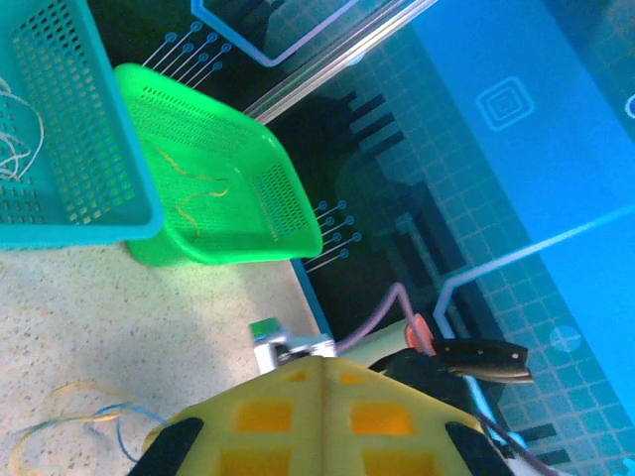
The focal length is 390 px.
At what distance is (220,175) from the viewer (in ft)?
2.25

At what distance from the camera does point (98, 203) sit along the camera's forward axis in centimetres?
37.9

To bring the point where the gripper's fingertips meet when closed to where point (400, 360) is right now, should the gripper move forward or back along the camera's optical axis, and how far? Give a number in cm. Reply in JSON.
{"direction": "forward", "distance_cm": 19.0}

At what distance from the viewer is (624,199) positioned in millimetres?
589

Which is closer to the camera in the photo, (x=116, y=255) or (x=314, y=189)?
(x=116, y=255)

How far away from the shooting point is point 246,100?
0.83 meters

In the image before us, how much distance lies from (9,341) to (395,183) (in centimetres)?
62.3

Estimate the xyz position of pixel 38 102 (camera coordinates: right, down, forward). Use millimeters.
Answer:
(-299, -145, 409)

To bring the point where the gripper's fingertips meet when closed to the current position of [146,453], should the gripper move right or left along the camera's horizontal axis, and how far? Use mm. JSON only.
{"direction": "left", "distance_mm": 26}

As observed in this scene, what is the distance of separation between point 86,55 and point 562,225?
0.70 m

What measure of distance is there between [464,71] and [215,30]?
17.18 inches

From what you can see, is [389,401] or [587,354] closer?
[389,401]

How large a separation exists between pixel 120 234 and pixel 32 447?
0.17m

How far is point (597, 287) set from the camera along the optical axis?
60.6cm

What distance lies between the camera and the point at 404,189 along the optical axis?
2.429ft

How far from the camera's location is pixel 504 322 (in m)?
0.67

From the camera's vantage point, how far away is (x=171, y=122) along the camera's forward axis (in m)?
0.56

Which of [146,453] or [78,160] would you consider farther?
[78,160]

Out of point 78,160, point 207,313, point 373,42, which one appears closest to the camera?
point 78,160

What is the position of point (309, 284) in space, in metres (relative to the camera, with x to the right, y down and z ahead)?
(-0.018, 0.098, 0.815)

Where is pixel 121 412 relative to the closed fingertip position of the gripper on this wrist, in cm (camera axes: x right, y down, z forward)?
(-18.5, 13.0, 26.6)

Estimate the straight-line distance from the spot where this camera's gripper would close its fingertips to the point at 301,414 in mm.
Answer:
27

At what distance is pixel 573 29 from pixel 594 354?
1.715 feet

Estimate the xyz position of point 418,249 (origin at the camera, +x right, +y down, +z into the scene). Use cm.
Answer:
(19.0, 2.3, 72.9)

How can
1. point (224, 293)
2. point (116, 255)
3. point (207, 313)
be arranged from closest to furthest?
point (116, 255)
point (207, 313)
point (224, 293)

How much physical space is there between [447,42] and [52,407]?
0.78 m

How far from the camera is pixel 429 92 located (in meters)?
0.72
